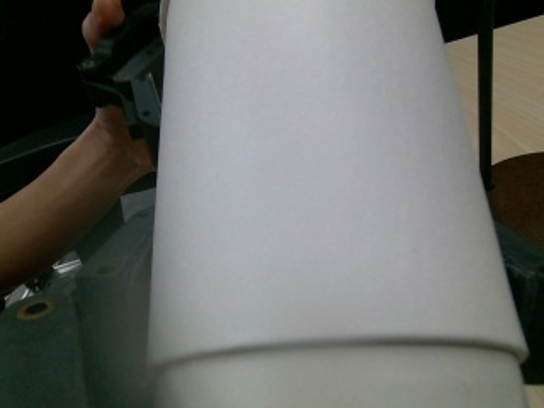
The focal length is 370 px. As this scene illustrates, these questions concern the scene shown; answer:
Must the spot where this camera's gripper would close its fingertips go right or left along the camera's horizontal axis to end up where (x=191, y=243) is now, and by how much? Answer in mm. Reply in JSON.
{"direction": "left", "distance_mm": 20}

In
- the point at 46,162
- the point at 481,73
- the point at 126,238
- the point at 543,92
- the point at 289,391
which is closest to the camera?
the point at 289,391

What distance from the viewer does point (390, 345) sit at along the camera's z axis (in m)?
0.045

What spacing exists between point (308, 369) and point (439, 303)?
0.019 metres

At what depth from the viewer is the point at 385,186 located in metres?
0.049

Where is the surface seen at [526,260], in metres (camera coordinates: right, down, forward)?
(0.044, 0.010, 0.063)

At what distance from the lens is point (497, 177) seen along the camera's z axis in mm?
229

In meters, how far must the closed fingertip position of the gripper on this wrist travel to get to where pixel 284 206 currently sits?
0.065

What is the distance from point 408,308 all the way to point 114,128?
0.877 feet

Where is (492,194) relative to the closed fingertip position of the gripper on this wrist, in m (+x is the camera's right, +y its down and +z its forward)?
(0.121, -0.012, 0.105)

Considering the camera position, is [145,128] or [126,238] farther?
[145,128]

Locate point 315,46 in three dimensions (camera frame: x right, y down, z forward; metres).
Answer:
(0.006, -0.024, 0.055)

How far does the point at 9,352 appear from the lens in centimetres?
4.6

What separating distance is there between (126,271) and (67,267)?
1.293m

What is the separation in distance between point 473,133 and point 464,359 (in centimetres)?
29.7

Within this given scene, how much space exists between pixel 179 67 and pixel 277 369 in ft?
0.167

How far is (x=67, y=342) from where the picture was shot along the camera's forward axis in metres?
0.048

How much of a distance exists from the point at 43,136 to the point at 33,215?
5.52 inches

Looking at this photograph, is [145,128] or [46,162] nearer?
[145,128]

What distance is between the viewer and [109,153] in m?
0.280

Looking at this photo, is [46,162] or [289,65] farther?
[46,162]

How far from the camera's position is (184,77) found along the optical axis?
2.45 inches

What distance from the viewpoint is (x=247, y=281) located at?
1.87 inches

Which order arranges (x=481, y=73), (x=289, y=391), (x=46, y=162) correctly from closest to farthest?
(x=289, y=391) → (x=481, y=73) → (x=46, y=162)

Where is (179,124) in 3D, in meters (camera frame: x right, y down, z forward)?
(-0.015, -0.013, 0.060)

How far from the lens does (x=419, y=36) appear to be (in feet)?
0.201

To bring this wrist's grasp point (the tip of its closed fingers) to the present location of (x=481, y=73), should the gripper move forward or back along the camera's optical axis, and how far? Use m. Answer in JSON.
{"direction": "forward", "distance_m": 0.075}
